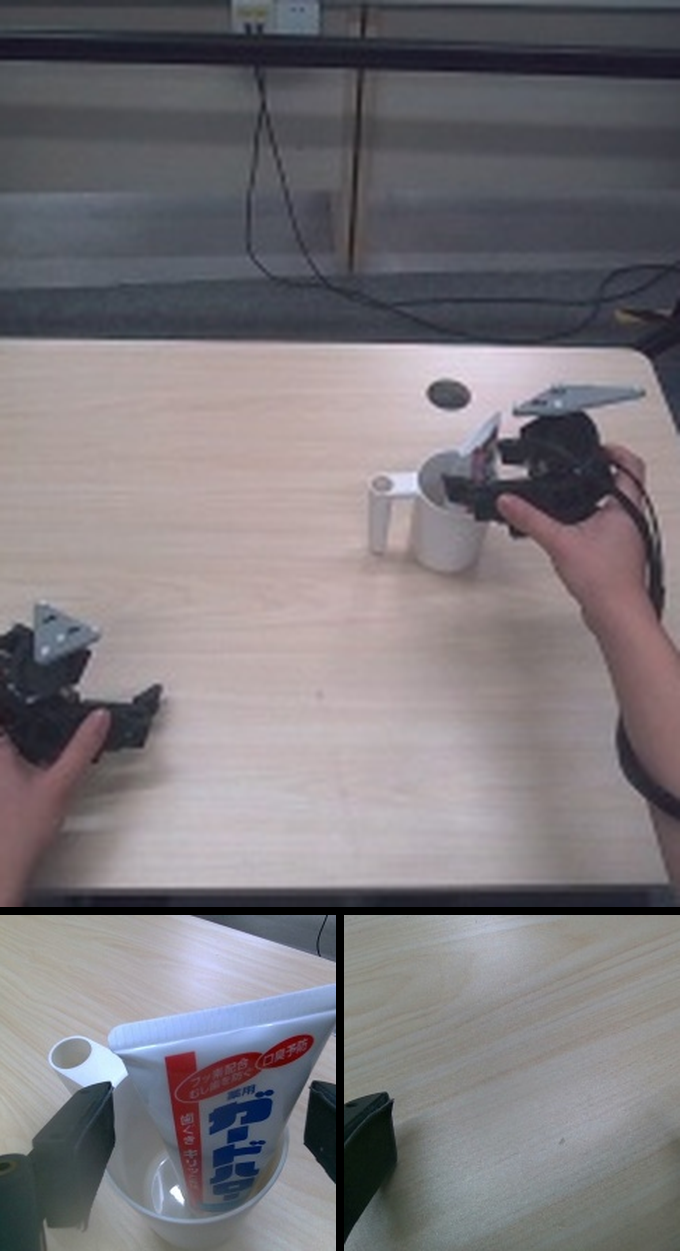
The straight-line distance between the toothpaste tube @ (x=237, y=1097) and the spot at (x=181, y=1148) is 0.9 inches.
From the camera's viewpoint, the closer of the spot at (x=143, y=1130) and the spot at (x=181, y=1148) is the spot at (x=181, y=1148).
From the viewpoint of this photo, the toothpaste tube @ (x=237, y=1097) is 3.4 inches away.
In camera coordinates, the spot at (x=196, y=1166) has a depth of 4.0 inches.
